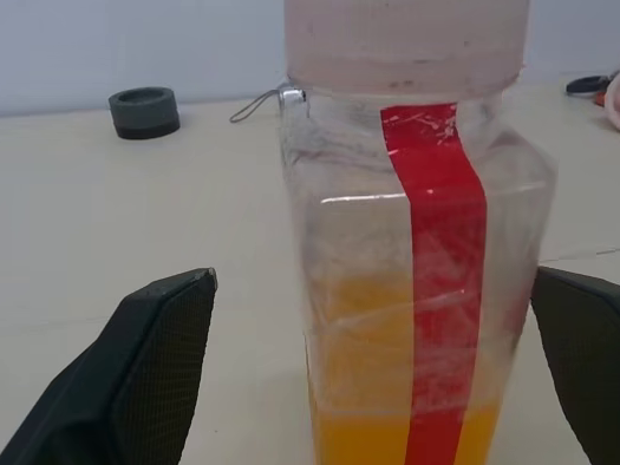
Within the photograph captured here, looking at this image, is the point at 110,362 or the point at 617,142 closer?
the point at 110,362

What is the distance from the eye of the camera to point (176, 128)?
495mm

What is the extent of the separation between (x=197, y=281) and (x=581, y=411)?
0.073 m

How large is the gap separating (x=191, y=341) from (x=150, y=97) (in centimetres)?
46.8

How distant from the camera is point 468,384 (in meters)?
0.084

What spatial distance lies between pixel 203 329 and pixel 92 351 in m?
0.029

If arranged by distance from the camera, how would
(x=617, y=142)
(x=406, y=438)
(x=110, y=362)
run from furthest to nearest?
(x=617, y=142) → (x=406, y=438) → (x=110, y=362)

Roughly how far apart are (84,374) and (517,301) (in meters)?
0.077

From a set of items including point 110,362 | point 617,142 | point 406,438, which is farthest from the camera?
point 617,142

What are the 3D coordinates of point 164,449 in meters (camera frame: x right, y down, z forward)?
(-0.022, 0.034, 0.072)

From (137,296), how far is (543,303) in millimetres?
73

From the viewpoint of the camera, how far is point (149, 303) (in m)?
0.076

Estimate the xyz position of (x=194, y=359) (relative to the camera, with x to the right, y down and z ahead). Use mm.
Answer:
(-21, 24, 87)

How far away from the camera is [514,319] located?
0.092m

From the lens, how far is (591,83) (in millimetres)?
525

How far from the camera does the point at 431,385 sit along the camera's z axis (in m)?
0.085

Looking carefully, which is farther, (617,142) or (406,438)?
(617,142)

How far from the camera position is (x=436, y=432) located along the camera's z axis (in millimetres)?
90

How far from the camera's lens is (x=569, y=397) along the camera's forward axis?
0.260 feet

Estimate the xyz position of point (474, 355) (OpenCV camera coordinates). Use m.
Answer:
(0.030, 0.023, 0.084)

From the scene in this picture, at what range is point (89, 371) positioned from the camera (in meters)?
0.063
